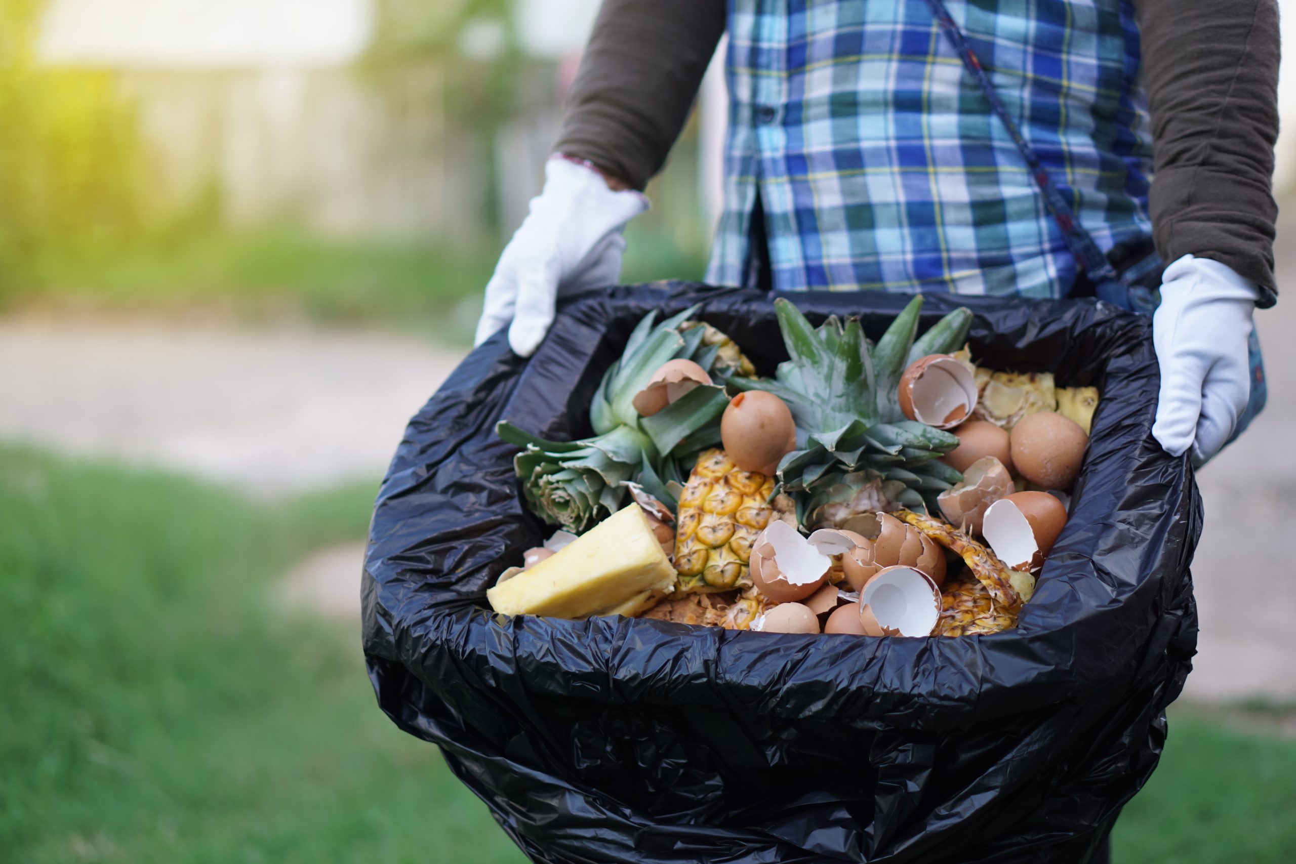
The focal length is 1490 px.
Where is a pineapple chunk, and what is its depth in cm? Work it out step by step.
Location: (590, 571)
Opposite edges: (493, 608), (660, 545)
Apparent span = √((660 − 493)² + (608 − 545)²) = 178 px
Real span ≈ 10.9 cm
Distance from the camera = focal length × real span ÷ apparent span = 1490 × 10.9 ÷ 178 = 91.2 cm
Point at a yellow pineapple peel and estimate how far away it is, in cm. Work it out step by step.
Location: (972, 559)
Opposite edges: (899, 510), (1020, 600)
Apparent span = √((1020 − 899)² + (600 − 510)²) = 151 px
Real span ≈ 9.2 cm
Distance from the camera = focal length × real span ÷ apparent span = 1490 × 9.2 ÷ 151 = 90.8 cm
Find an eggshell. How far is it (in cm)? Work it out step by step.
Location: (1049, 448)
Opposite edges: (1024, 417), (1073, 482)
Apparent span = √((1073 − 1024)² + (482 − 417)²) = 81 px
Real span ≈ 5.4 cm
Distance from the camera = focal length × real span ÷ apparent span = 1490 × 5.4 ÷ 81 = 99.3 cm
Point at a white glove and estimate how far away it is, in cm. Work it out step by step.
Location: (1202, 354)
Opposite edges: (1194, 462), (1207, 258)
Apparent span = √((1207 − 1194)² + (462 − 258)²) = 204 px
Real span ≈ 12.9 cm
Distance from the camera = focal length × real span ÷ apparent span = 1490 × 12.9 ÷ 204 = 94.2 cm
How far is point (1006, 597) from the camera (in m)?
0.899
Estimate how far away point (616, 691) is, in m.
0.831
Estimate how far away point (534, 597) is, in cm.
91.1
